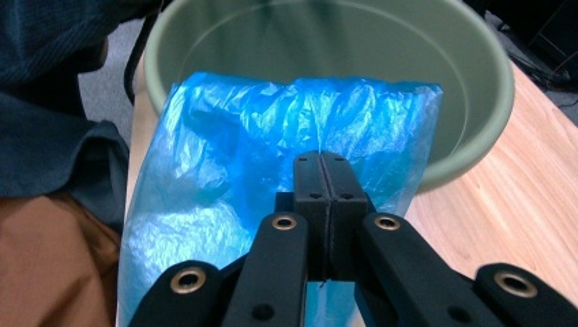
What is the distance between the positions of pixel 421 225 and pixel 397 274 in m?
0.302

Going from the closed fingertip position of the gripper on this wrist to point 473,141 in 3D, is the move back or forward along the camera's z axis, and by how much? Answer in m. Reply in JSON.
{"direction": "forward", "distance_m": 0.035}

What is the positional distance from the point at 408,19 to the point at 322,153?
0.186 meters

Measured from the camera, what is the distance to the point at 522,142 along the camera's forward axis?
394 mm

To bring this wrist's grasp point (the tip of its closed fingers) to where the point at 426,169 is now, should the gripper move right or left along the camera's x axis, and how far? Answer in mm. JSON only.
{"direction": "right", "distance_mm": 52}

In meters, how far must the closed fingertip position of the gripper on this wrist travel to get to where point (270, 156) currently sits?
0.024

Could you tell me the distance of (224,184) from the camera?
128 mm

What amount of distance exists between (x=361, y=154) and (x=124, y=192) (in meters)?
0.338

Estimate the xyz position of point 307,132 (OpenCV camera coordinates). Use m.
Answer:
(0.008, -0.013, 0.130)

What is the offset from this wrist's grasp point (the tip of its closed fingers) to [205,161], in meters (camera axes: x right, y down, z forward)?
(-0.044, -0.007, 0.012)

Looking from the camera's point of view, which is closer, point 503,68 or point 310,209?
point 310,209

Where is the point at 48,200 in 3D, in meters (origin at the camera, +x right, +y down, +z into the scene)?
(-0.269, 0.042, 0.329)

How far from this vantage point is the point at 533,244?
0.317 meters

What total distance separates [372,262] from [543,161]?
1.438 ft

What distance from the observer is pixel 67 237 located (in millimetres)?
293

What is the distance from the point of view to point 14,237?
29.0 centimetres

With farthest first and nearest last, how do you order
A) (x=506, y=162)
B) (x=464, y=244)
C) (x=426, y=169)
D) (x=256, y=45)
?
(x=506, y=162), (x=464, y=244), (x=256, y=45), (x=426, y=169)

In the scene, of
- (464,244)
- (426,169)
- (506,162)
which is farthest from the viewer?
(506,162)

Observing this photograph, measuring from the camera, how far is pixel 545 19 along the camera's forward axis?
1.281 metres

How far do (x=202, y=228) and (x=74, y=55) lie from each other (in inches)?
13.92

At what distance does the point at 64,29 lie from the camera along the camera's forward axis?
0.281 metres

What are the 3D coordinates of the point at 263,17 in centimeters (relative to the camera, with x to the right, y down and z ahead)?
(-2.1, -12.7, 25.5)

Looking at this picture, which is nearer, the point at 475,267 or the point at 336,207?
the point at 336,207

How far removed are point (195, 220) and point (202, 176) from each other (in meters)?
0.019

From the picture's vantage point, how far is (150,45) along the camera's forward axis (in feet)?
0.566

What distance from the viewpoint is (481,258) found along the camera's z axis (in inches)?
12.11

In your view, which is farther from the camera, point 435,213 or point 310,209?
point 435,213
